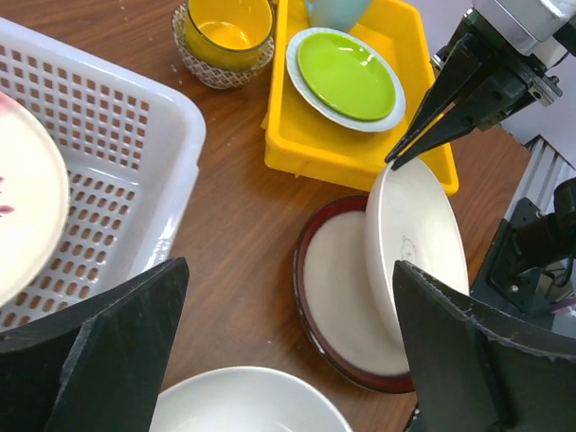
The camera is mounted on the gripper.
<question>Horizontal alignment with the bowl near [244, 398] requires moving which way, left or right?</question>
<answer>left</answer>
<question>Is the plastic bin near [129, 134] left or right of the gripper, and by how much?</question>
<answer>14.6 cm left</answer>
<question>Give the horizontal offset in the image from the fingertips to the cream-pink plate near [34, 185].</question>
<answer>19.9 cm left</answer>
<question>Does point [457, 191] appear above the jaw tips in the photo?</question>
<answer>yes</answer>
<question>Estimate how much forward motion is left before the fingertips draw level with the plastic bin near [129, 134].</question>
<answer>17.9 cm</answer>
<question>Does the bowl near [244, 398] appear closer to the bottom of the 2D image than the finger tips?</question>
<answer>yes</answer>
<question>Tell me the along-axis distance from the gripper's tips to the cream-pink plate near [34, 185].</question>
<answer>11.8 cm</answer>
